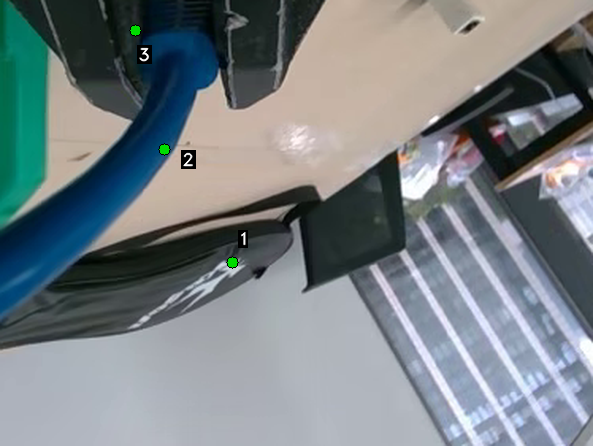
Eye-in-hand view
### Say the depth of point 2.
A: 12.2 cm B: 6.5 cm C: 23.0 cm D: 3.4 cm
B

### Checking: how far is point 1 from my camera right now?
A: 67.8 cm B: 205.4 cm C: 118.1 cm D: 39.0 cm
A

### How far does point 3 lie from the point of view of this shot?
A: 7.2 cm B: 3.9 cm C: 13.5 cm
A

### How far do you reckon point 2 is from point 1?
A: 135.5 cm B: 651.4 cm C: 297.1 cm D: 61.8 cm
D

